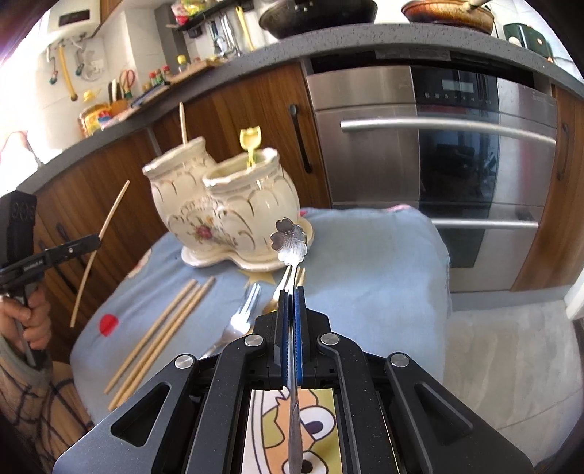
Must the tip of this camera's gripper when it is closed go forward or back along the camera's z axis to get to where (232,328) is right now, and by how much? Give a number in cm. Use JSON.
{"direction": "forward", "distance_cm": 7.0}

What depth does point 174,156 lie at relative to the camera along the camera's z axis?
19.5 centimetres

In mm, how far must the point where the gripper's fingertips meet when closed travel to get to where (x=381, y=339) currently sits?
84

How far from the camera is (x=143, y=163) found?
1.699ft

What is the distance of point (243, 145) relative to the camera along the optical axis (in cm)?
23.3

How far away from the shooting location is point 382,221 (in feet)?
0.872

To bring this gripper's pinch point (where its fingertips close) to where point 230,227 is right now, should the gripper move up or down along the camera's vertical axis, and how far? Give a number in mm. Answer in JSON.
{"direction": "up", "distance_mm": 50}

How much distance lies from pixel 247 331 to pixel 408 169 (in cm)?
42.0

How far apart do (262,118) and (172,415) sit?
50.0 cm

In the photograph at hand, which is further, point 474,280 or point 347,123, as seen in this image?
point 474,280

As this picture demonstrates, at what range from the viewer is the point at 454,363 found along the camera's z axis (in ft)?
1.612

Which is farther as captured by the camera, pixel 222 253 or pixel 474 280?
pixel 474 280

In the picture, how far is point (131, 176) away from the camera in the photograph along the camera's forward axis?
488mm

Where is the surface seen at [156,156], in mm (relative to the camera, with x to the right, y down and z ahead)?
(-414, -259, 557)

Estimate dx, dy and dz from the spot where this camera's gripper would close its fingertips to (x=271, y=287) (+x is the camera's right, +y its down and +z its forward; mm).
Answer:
(-23, 12, 105)

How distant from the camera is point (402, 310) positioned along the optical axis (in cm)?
16.8

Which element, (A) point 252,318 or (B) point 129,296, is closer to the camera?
(A) point 252,318

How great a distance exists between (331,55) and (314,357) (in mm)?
490

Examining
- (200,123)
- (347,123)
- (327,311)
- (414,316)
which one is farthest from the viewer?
(200,123)

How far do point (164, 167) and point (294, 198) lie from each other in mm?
141

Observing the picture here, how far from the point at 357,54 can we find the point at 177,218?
0.452 metres

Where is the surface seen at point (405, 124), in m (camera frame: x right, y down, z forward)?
(0.195, -0.201, 0.315)

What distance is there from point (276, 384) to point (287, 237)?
0.092 m

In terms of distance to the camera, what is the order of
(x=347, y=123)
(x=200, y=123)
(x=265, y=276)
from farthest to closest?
(x=200, y=123)
(x=347, y=123)
(x=265, y=276)

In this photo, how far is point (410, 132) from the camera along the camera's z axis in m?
0.354

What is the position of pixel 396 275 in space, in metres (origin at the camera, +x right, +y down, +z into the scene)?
(0.101, 0.033, 0.200)

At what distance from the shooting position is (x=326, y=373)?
0.219 ft
